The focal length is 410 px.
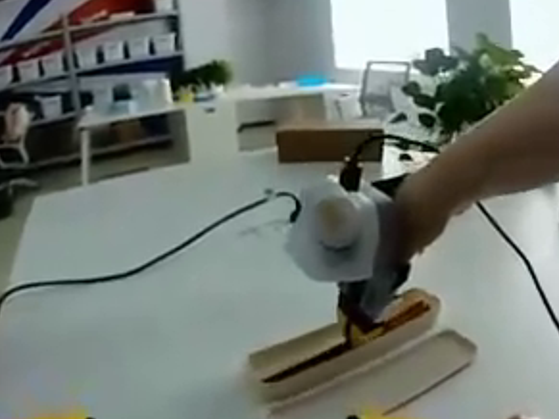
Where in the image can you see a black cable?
(135,271)

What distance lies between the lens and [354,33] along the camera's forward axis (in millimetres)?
4108

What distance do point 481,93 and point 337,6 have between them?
3.821 meters

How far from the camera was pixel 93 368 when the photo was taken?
1.312 ft

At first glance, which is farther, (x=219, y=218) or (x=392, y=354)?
(x=219, y=218)

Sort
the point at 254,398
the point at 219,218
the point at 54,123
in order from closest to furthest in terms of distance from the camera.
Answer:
1. the point at 254,398
2. the point at 219,218
3. the point at 54,123

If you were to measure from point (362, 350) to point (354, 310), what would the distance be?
0.174 feet

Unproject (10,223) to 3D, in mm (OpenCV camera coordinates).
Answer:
(-2431, 100, 3115)

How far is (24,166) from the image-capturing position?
3.800m

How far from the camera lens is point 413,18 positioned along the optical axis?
3294mm

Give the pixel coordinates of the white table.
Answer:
(154,345)

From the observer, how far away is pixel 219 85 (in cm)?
338.3

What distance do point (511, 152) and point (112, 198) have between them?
933 millimetres

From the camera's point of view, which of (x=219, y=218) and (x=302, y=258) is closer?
(x=302, y=258)

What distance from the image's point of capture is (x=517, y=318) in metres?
0.434

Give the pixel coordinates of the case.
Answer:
(342,346)

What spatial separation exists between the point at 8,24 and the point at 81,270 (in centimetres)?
562.9

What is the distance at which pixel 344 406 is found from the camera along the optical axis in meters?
0.344

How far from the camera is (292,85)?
373.9 centimetres

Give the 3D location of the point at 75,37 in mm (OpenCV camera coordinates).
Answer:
(-2631, -2337, 4569)
